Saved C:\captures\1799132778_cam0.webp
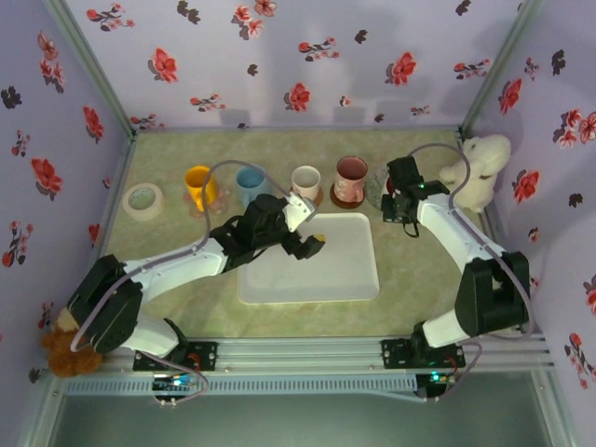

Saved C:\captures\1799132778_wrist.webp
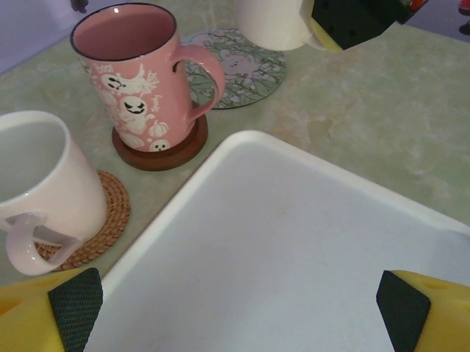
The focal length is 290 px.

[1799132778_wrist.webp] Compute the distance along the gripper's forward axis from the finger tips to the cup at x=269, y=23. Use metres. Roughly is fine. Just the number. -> 0.21
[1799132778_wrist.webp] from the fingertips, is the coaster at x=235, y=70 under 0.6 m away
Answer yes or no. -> Yes.
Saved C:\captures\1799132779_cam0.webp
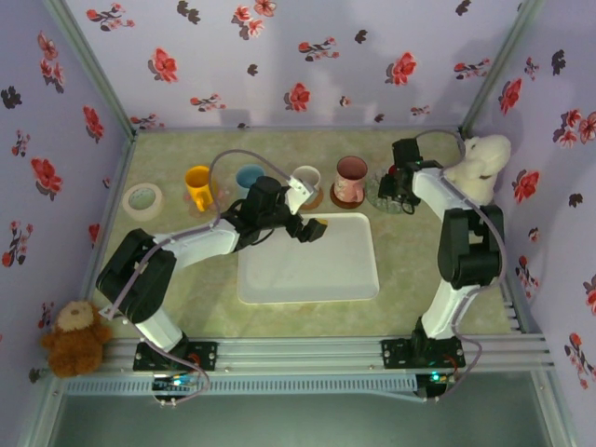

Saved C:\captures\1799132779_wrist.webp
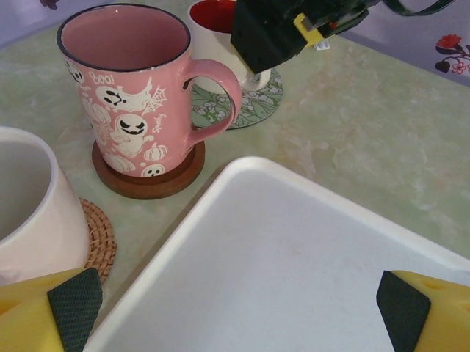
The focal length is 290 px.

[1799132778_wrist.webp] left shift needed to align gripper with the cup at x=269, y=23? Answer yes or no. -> No.
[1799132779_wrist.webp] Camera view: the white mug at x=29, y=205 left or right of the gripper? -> left
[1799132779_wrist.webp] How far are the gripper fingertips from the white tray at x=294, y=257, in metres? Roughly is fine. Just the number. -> 0.16
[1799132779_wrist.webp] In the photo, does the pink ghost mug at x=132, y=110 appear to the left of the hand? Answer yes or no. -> Yes.
